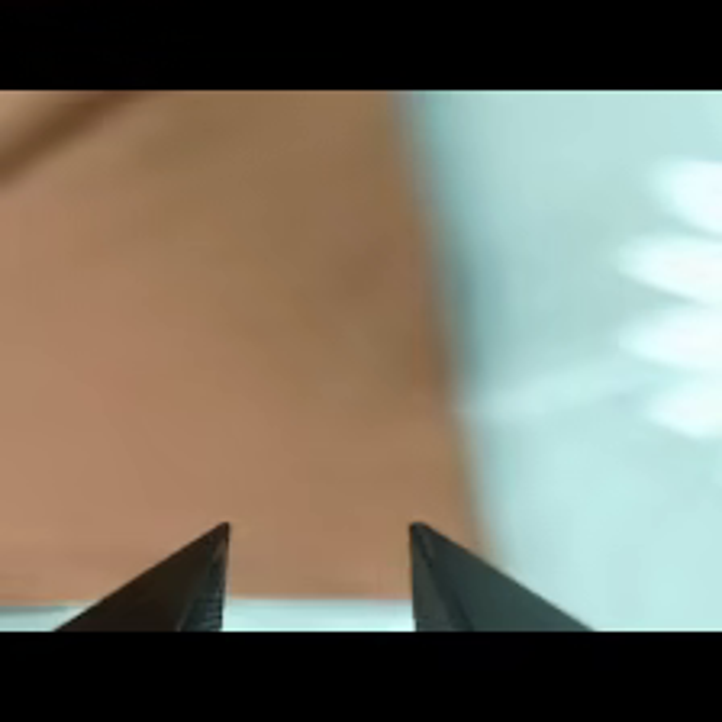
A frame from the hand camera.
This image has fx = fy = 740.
Q1. What distance separates the spot at pixel (82, 526) from the camera? [centimeters] Roughly is fine. Return JSON.
A1. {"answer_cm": 36}

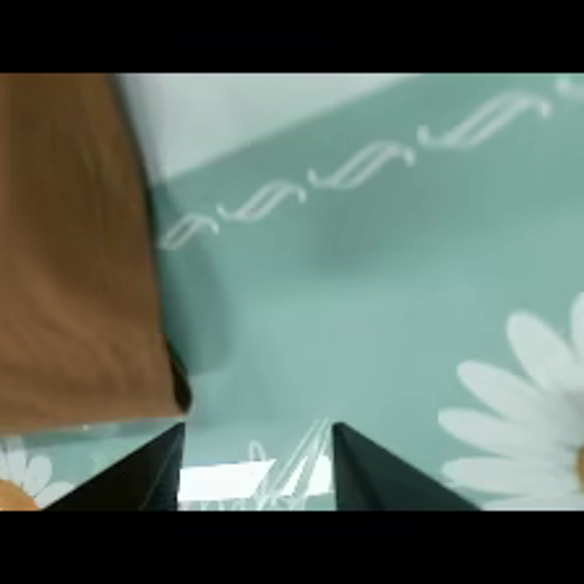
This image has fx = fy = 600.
Q2. What distance separates the spot at pixel (301, 248) from the camera? [centimeters] Roughly is fine. Return JSON.
A2. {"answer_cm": 20}

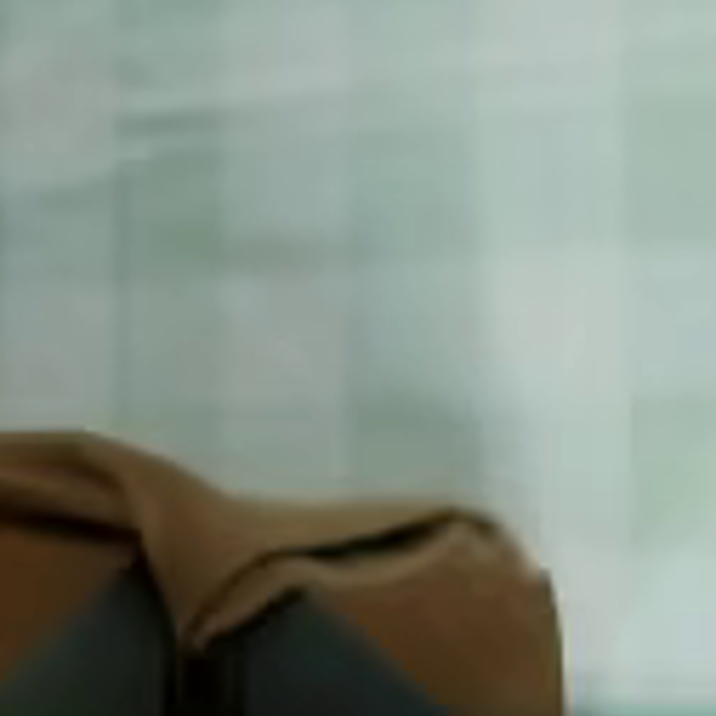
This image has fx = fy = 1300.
Q3. What distance separates the spot at pixel (696, 218) from the camera? [centimeters] Roughly is fine. Return JSON.
A3. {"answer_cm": 37}

